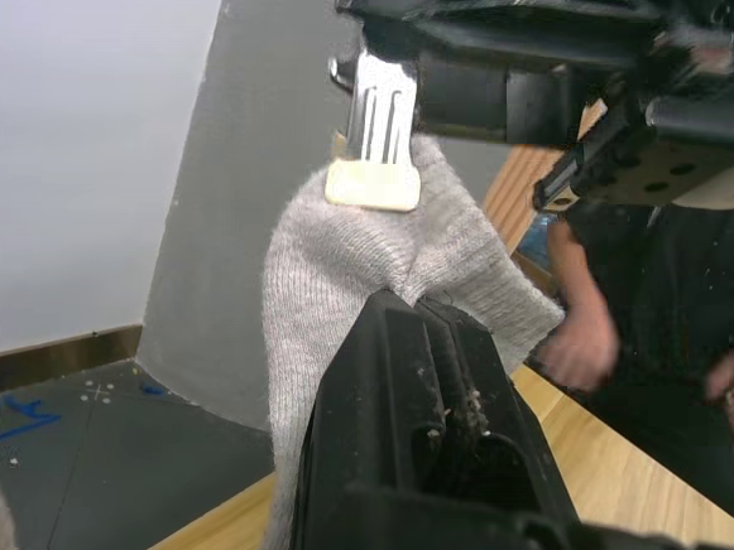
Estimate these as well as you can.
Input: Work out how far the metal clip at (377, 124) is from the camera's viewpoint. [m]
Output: It's roughly 0.108 metres from the lens.
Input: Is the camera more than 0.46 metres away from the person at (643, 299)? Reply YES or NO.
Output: YES
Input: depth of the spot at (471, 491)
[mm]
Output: That's 63 millimetres.
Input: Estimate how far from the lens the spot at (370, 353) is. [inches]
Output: 2.8 inches, roughly.
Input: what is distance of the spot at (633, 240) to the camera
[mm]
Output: 840 millimetres.
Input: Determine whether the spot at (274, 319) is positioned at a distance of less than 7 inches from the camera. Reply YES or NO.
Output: YES
